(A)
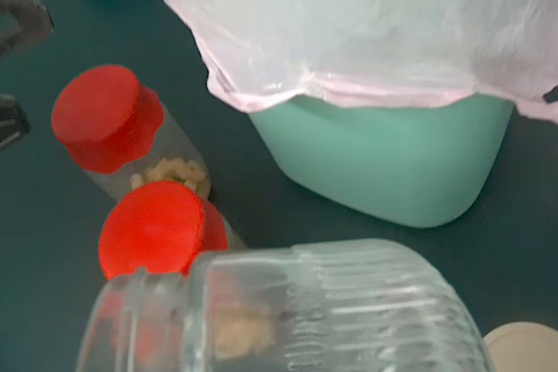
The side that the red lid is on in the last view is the left.
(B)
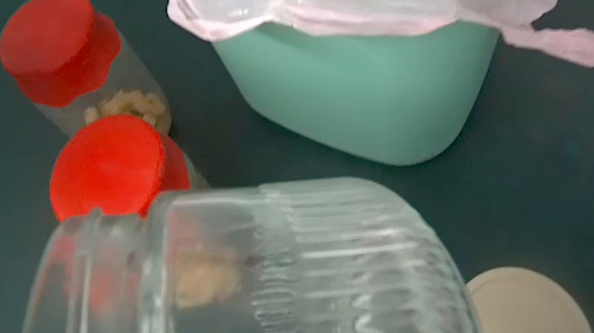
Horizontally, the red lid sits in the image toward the left.
